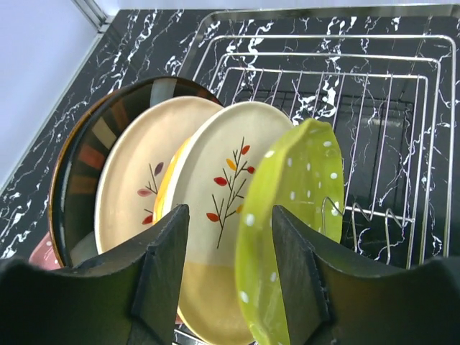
(1) In the wrist camera image, does the yellow-green dotted plate at pixel column 299, row 172 need to be moved right or left to be at the cream plate at pixel column 134, row 168?
Solution: left
(2) Would the fingertips move past the cream plate at pixel column 134, row 168 with the gripper advancing 4 centimeters? True or false?
Solution: false
(3) Would a 4 centimeters advance of the gripper push its fingertips past the spot where they're even with the yellow-green dotted plate at pixel column 299, row 172? True or false?
Solution: false
